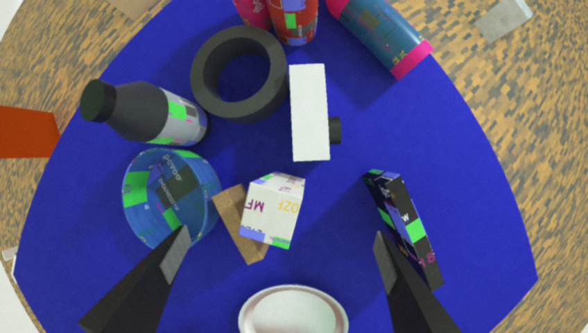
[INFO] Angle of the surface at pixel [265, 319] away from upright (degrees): 90 degrees
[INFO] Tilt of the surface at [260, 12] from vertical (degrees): 0 degrees
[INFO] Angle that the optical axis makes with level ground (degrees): 86 degrees
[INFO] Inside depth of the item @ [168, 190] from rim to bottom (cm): 5.0cm
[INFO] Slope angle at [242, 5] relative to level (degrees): 90 degrees
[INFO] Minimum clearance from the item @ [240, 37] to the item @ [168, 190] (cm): 5.5cm
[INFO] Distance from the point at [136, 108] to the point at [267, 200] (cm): 12.2cm
